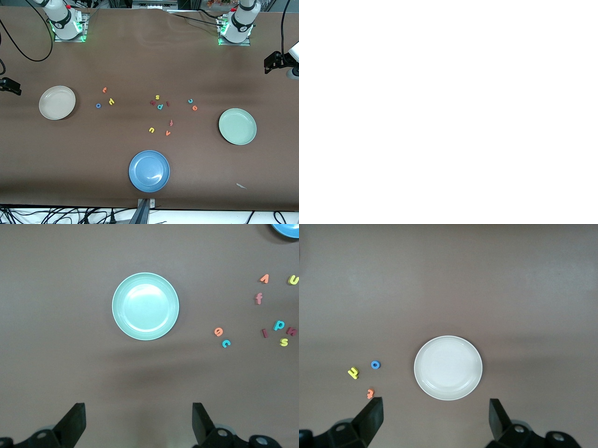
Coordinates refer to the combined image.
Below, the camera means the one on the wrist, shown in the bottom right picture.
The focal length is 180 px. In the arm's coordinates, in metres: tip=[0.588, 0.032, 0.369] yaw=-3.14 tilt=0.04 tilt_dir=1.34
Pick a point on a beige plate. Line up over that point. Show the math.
Beige plate: at (448, 368)
Spot straight below the gripper: (446, 338)
Offset right in the picture ≈ 0.008 m
Offset up in the picture ≈ -0.094 m
Picture right, in the arm's axes = (cos(yaw), sin(yaw)) = (cos(-3.14), sin(-3.14)) = (-1.000, -0.002)
Picture up, in the arm's axes = (-sin(yaw), cos(yaw)) = (0.002, -1.000)
Move = offset right × picture right + offset up × picture up = 0.008 × (-1.000, -0.002) + (-0.094) × (0.002, -1.000) = (-0.008, 0.094) m
Goal = tip + move = (0.588, 0.032) + (-0.008, 0.094) = (0.580, 0.126) m
Length of the move = √((-0.008)² + 0.094²) = 0.094 m
Already lined up (within 0.02 m)? 0.094 ≥ 0.02, so no
